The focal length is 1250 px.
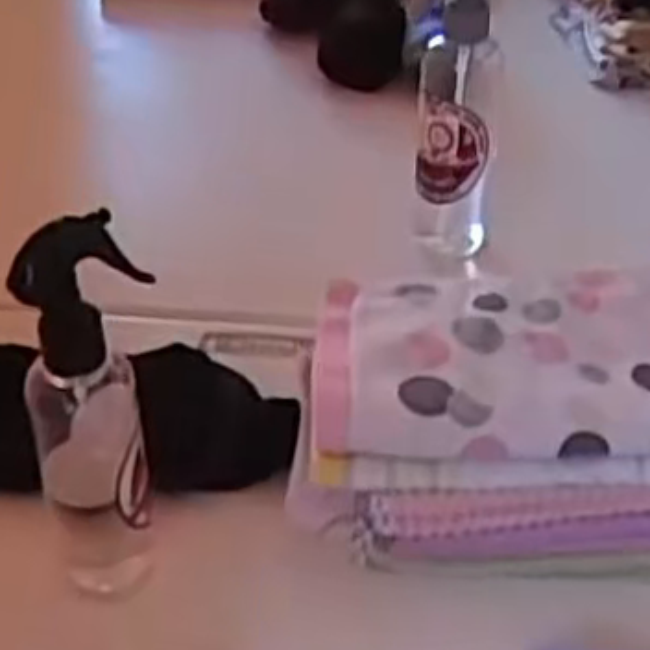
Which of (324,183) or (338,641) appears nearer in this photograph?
(338,641)

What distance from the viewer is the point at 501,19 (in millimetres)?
1029

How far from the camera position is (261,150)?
101.0 cm

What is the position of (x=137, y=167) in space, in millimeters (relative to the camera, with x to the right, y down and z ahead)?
(-159, -134, 1052)

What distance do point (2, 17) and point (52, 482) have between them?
2.194ft

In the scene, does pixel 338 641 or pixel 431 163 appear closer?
pixel 338 641

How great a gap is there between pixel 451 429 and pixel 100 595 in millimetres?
180

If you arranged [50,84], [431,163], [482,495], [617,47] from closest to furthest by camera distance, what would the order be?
[482,495] → [431,163] → [617,47] → [50,84]

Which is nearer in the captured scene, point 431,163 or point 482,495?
point 482,495

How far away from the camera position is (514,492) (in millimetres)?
566

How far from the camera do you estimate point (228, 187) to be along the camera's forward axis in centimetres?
102.9

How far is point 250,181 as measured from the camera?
102.1cm

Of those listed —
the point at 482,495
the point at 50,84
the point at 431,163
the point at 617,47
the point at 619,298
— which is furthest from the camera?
the point at 50,84

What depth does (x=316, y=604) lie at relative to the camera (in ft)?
1.99

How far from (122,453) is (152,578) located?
71mm

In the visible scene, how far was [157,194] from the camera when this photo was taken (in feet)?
3.47

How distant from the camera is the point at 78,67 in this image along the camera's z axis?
3.522 ft

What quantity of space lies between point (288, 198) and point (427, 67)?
277 millimetres

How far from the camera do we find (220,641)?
0.60m

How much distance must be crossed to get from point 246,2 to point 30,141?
221 mm

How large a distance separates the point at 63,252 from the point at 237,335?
0.858 ft

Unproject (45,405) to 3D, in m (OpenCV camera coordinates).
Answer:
(-0.115, 0.033, 0.515)

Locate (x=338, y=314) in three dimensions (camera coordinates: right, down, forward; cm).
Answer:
(0.7, -0.5, 62.7)
